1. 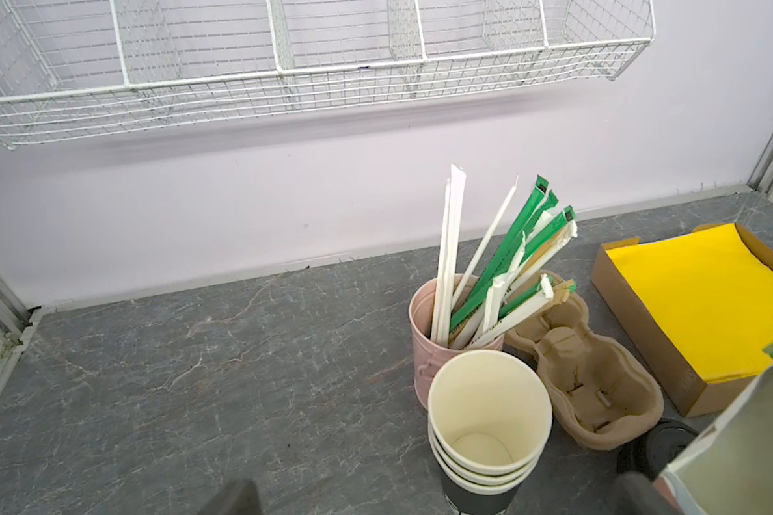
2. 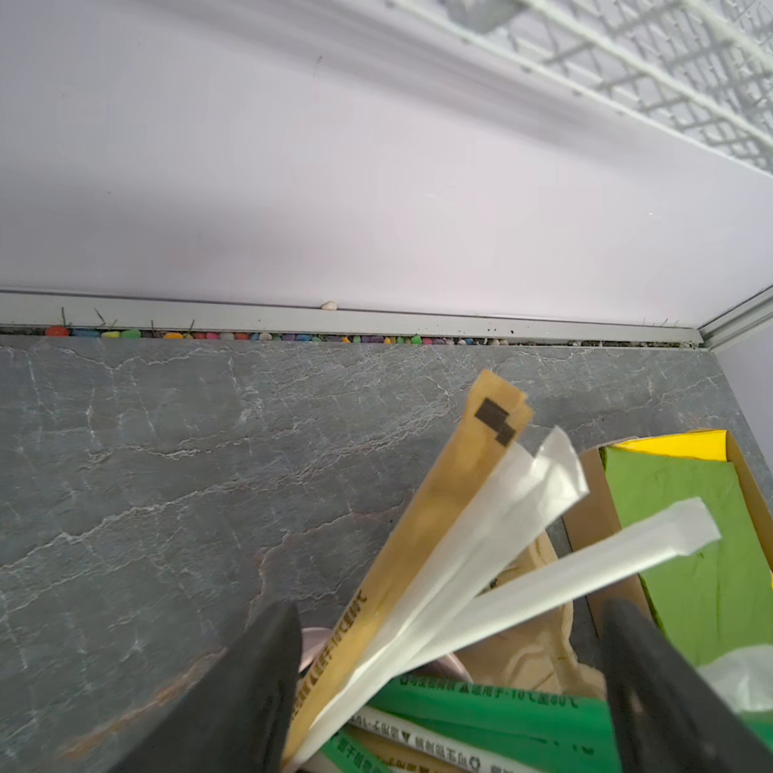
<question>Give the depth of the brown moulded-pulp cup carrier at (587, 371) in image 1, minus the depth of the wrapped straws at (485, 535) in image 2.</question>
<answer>35.6 cm</answer>
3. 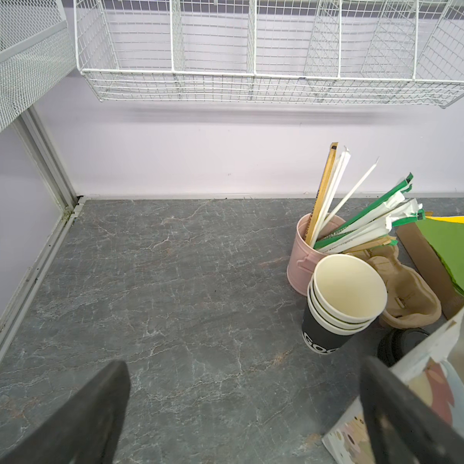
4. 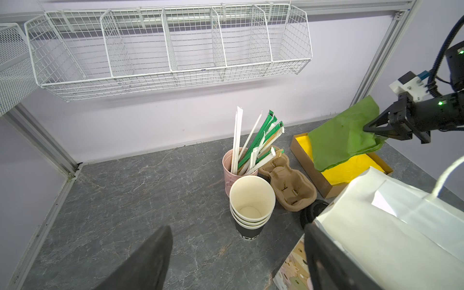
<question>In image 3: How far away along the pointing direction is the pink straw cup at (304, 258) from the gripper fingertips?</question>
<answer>28.9 cm</answer>
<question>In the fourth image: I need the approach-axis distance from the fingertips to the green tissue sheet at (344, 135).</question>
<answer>32.6 cm</answer>
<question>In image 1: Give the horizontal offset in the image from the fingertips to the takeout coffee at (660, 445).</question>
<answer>21.0 cm to the right</answer>
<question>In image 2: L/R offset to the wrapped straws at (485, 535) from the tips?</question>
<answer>1.2 cm to the right</answer>
